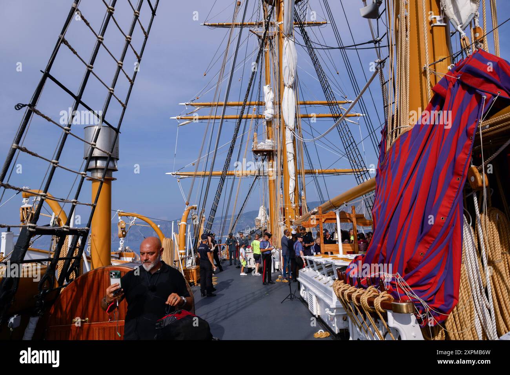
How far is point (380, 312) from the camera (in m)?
2.34
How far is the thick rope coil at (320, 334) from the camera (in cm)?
406.6
